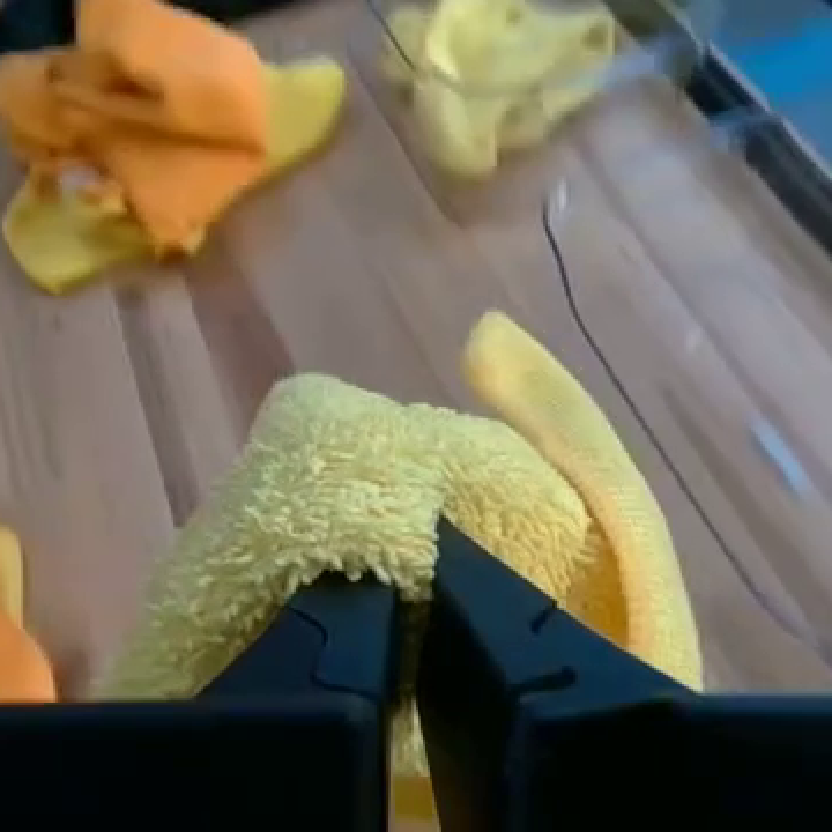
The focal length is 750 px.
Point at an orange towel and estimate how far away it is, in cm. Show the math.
Position in the image: (132, 107)
Opposite edges: (32, 53), (258, 175)
Span in the image = sqrt((258 - 32)^2 + (175 - 53)^2) = 257 px
Physical span: about 16.1 cm
Depth = focal length * physical span / span in the image = 750 * 16.1 / 257 = 47.0 cm
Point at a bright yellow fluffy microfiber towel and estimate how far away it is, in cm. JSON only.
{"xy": [359, 463], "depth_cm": 10.5}
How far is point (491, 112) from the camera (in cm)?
46.4
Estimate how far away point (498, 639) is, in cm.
6.9
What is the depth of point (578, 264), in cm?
45.4
